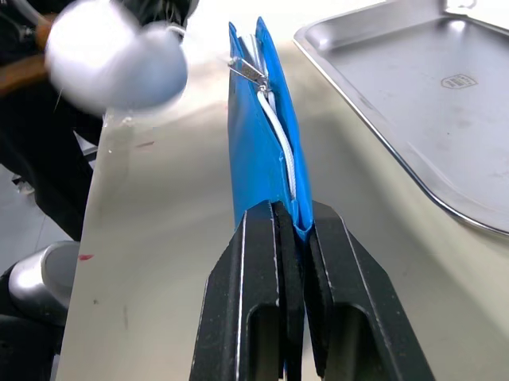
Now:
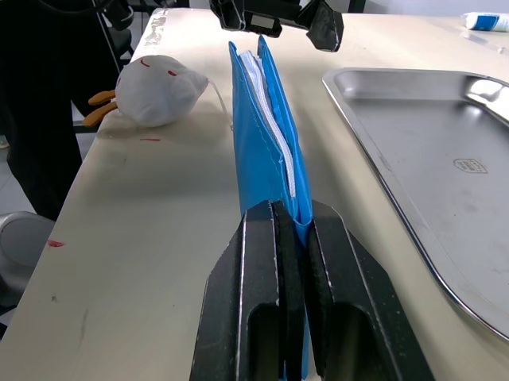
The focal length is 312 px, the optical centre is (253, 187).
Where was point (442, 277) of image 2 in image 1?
[437, 196]
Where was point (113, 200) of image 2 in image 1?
[126, 206]
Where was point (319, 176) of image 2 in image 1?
[309, 133]
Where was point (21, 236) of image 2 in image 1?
[63, 263]
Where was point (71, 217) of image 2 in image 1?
[93, 231]
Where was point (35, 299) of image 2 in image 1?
[81, 305]
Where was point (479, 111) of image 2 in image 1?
[462, 23]
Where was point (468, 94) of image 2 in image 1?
[447, 9]
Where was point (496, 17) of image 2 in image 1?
out of view
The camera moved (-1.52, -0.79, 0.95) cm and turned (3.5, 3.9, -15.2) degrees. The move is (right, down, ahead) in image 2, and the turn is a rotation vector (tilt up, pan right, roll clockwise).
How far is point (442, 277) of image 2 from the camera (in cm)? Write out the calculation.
In image 1: (437, 196)
Lens distortion: small
Without the rotation = (437, 196) rotated by (-3.5, -3.9, 15.2) degrees = (400, 258)
Parallax in x = 400 - 442 = -42 px
Pixels from centre = 400 - 253 = 147 px
Depth = (focal length × move right - pixels from centre × move ahead) / parallax = (312 × (-1.52) - 147 × 0.95) / (-42) = (-474.24 - 139.65) / (-42) = -613.89 / (-42) = 14.6 cm
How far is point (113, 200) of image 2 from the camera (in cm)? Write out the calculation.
In image 1: (126, 206)
Lens distortion: small
Without the rotation = (126, 206) rotated by (-3.5, -3.9, 15.2) degrees = (97, 188)
Parallax in x = 97 - 113 = -16 px
Pixels from centre = 97 - 253 = -156 px
Depth = (focal length × move right - pixels from centre × move ahead) / parallax = (312 × (-1.52) - (-156) × 0.95) / (-16) = (-474.24 - (-148.2)) / (-16) = -326.04 / (-16) = 20.4 cm
